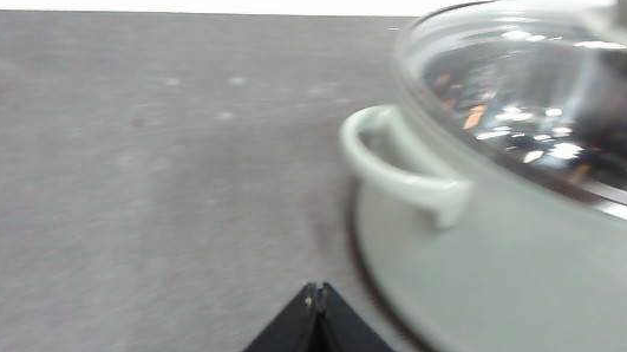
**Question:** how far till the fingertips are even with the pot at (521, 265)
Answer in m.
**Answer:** 0.085 metres

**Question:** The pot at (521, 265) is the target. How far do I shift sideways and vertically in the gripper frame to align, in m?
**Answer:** right by 0.085 metres, down by 0.035 metres

